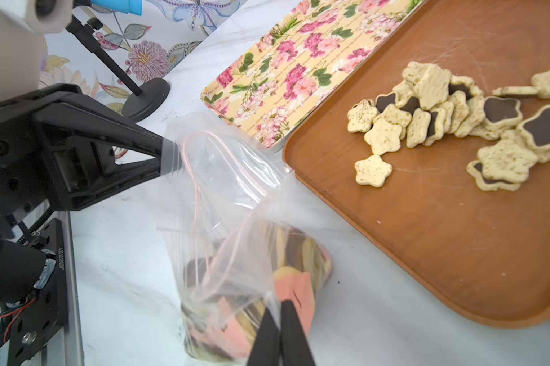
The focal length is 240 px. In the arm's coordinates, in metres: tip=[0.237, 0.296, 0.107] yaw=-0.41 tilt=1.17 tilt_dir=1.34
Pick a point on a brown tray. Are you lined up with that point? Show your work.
Brown tray: at (501, 251)
Spot straight below the gripper: (334, 346)
Gap right in the picture ~ 0.113 m
Gap up in the picture ~ 0.044 m
Picture right, in the arm's axes = (cos(yaw), sin(yaw)) = (cos(-0.41), sin(-0.41)) = (0.917, -0.399)
Picture up, in the arm's axes = (-sin(yaw), cos(yaw)) = (0.399, 0.917)
Move = gap right * picture right + gap up * picture up = 0.113 * (0.917, -0.399) + 0.044 * (0.399, 0.917) = (0.121, -0.005) m
New position = tip + move = (0.237, 0.296) + (0.121, -0.005) = (0.358, 0.291) m
Distance to move = sqrt(0.121**2 + (-0.005)**2) = 0.121 m
Lined up (within 0.02 m)? 0.121 >= 0.02, so no
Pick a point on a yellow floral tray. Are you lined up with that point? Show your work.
Yellow floral tray: at (273, 86)
Spot straight below the gripper: (334, 346)
Gap right in the picture ~ -0.048 m
Gap up in the picture ~ 0.296 m
Picture right, in the arm's axes = (cos(yaw), sin(yaw)) = (cos(-0.41), sin(-0.41)) = (0.917, -0.399)
Picture up, in the arm's axes = (-sin(yaw), cos(yaw)) = (0.399, 0.917)
Move = gap right * picture right + gap up * picture up = -0.048 * (0.917, -0.399) + 0.296 * (0.399, 0.917) = (0.074, 0.291) m
New position = tip + move = (0.237, 0.296) + (0.074, 0.291) = (0.311, 0.587) m
Distance to move = sqrt(0.074**2 + 0.291**2) = 0.300 m
Lined up (within 0.02 m)? 0.300 >= 0.02, so no
